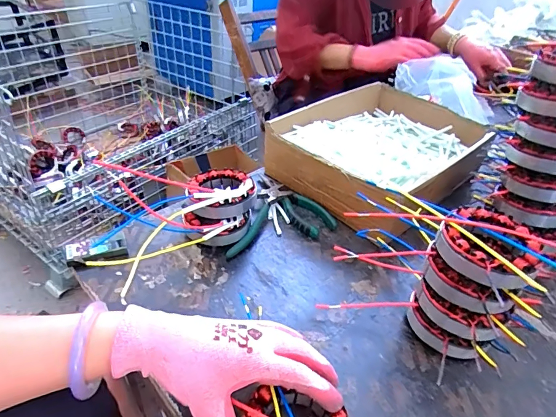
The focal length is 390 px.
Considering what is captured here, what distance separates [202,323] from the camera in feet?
1.037

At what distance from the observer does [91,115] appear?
65.41 inches

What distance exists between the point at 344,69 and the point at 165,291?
710mm

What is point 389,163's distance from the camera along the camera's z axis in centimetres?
56.4

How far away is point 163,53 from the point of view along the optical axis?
1515 millimetres

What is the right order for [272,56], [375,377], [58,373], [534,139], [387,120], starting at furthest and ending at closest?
[272,56], [387,120], [534,139], [375,377], [58,373]

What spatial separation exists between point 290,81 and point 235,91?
377 millimetres

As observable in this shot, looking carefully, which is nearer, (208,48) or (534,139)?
(534,139)

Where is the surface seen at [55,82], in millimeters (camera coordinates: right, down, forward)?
(-1052, -594, 1834)

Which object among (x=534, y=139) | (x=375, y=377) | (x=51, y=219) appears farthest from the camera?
(x=51, y=219)

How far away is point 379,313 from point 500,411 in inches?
5.35

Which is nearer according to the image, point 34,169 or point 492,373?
point 492,373

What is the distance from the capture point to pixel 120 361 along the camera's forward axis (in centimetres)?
27.9

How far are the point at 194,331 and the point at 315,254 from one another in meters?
0.226

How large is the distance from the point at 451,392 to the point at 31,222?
3.632 feet

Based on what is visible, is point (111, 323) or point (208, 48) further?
point (208, 48)

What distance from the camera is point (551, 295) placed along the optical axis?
0.472m

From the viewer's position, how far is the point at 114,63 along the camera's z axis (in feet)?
5.344

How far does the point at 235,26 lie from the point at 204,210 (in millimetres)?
866

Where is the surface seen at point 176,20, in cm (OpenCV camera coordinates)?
(-35.8, -66.1, 136.8)

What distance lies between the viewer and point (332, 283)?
461mm

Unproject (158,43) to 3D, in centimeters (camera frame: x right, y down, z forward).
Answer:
(-48.8, -67.7, 159.2)

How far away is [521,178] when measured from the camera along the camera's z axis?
1.482 feet
